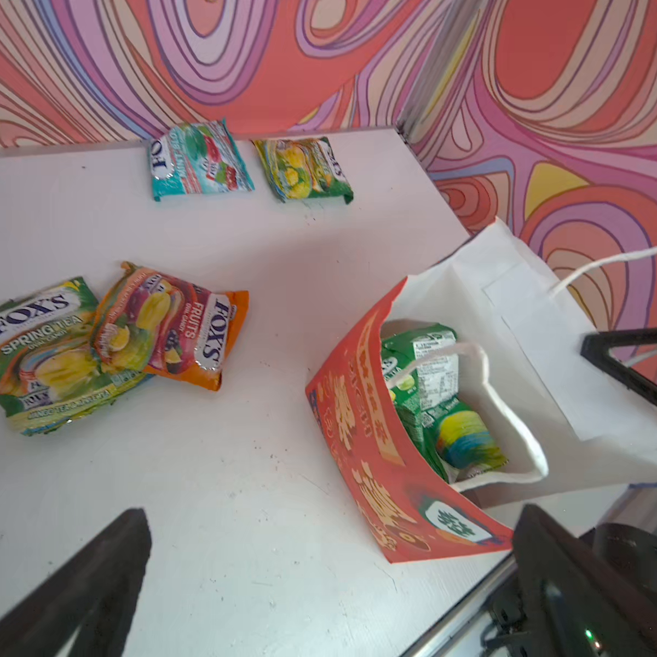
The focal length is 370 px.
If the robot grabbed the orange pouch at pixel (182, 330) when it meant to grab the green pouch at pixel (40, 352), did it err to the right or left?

right

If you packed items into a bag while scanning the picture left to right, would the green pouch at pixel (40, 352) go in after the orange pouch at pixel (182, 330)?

no

